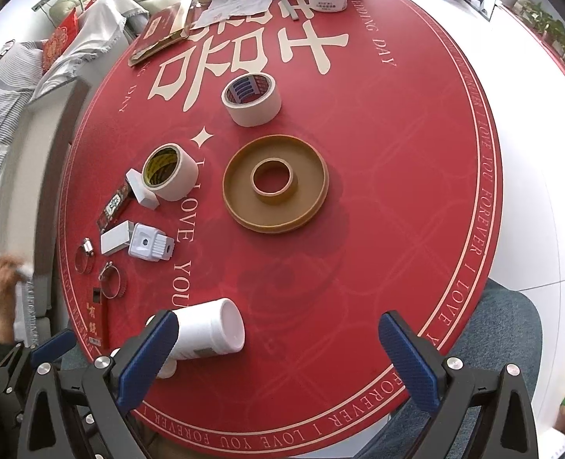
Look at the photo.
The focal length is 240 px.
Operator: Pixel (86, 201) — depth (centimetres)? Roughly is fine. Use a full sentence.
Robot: Looking through the camera, pixel (86, 201) is about 25 centimeters away.
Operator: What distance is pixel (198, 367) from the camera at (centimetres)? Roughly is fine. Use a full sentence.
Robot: Looking through the camera, pixel (198, 367) is about 17 centimeters away.
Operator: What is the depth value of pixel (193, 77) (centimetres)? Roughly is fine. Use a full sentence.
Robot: The camera is separated from pixel (193, 77) by 27 centimeters.
